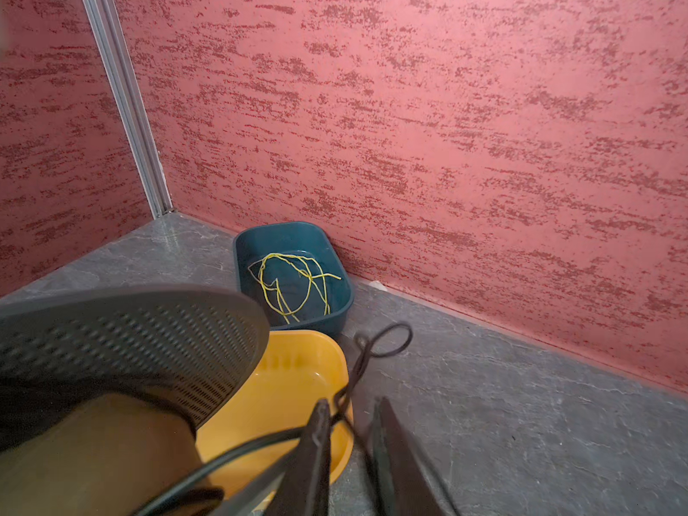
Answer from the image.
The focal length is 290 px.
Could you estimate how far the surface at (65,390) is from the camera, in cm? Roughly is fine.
Its depth is about 10 cm.

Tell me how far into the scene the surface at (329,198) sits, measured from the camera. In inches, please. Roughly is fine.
Roughly 21 in.

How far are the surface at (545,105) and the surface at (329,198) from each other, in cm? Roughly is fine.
Around 33 cm, point to point.

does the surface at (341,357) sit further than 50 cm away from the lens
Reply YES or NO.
NO

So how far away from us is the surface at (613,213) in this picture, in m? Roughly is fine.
Estimated at 0.36 m.

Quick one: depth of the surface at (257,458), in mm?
I'd say 321 mm.

